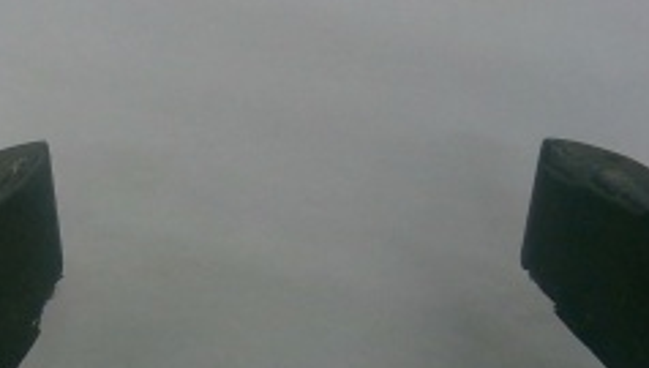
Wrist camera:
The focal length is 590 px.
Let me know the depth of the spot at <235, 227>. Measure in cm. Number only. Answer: 12.4
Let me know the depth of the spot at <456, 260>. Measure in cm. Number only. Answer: 12.7
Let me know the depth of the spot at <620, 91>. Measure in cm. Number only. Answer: 15.3
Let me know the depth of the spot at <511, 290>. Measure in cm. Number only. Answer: 12.6
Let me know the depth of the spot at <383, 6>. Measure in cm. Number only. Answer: 15.5
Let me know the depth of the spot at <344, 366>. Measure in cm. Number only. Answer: 11.4
